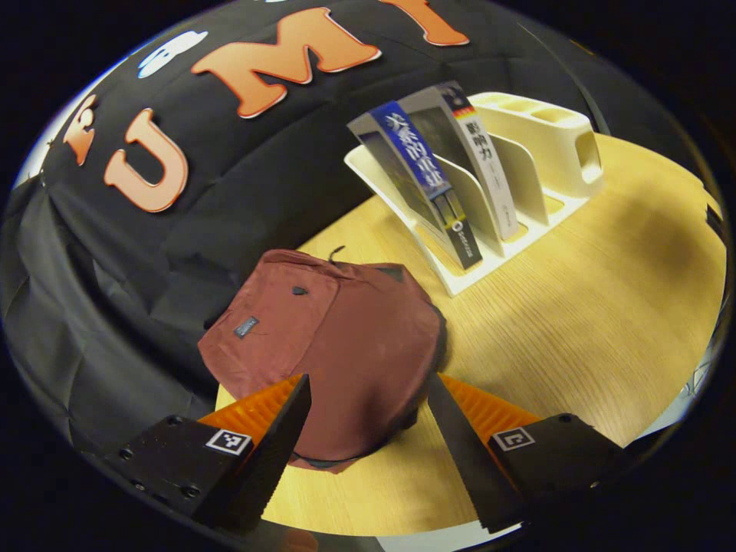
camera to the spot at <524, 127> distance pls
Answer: about 25.4 cm
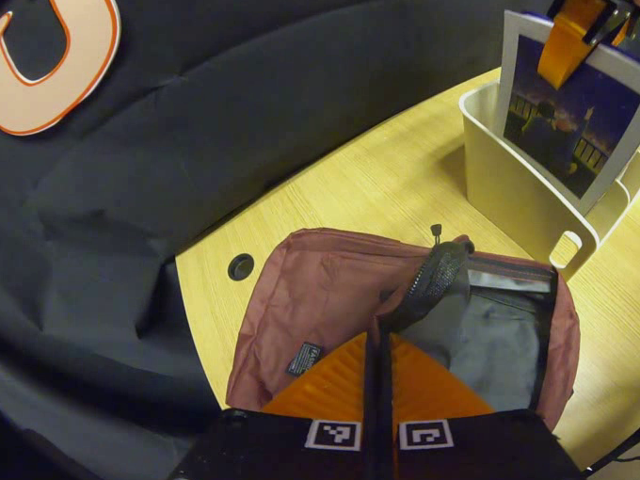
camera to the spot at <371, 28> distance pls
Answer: about 36.0 cm
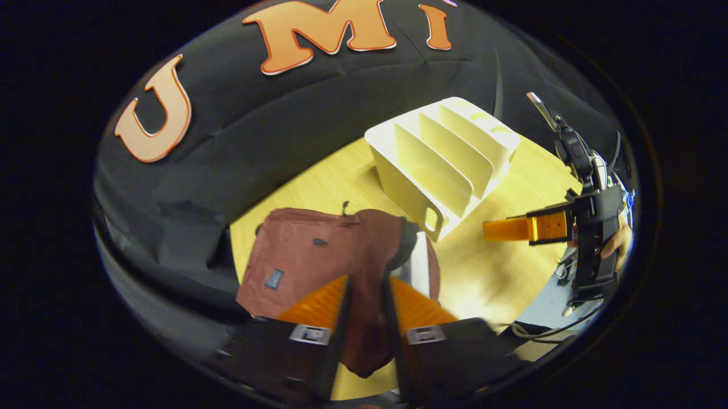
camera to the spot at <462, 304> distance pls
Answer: about 30.2 cm
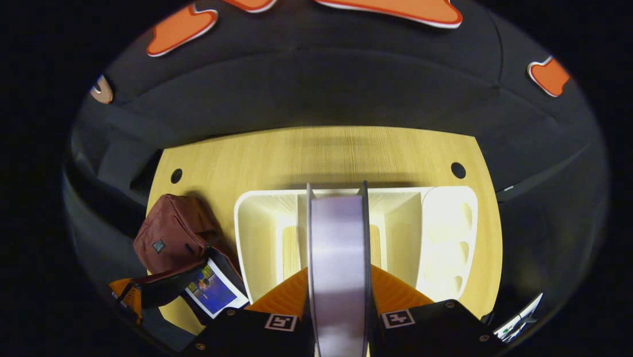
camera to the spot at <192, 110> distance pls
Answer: about 29.5 cm
